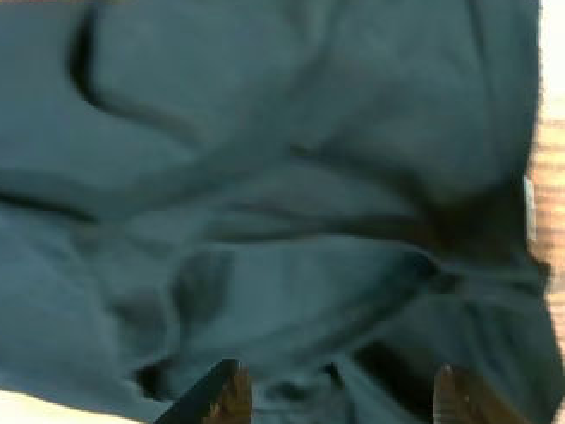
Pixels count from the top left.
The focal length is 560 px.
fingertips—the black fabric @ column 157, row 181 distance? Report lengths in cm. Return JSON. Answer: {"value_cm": 20.8}
